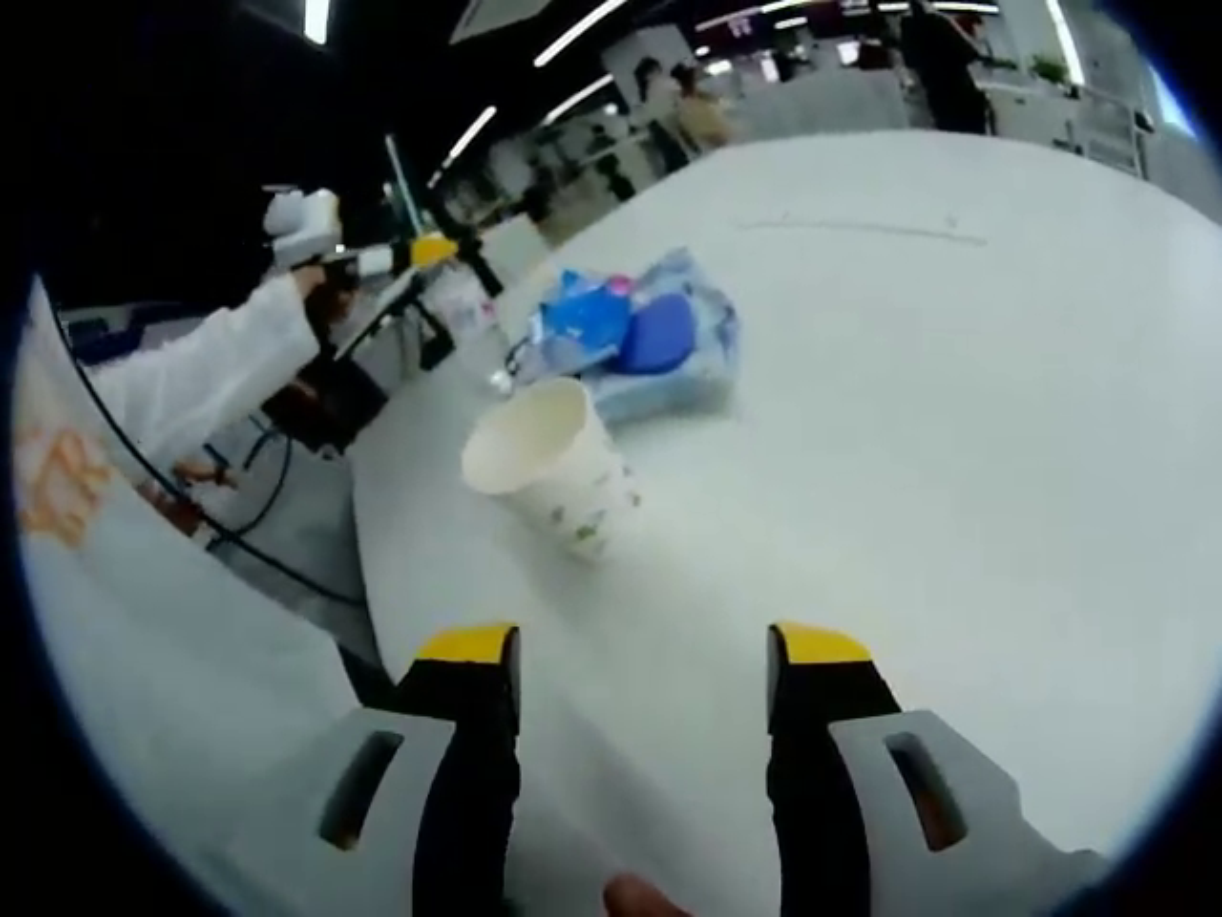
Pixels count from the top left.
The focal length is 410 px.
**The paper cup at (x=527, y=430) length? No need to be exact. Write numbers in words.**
nine centimetres

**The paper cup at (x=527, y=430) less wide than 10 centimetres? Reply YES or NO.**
YES

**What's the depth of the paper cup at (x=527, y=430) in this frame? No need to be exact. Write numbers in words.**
twenty centimetres

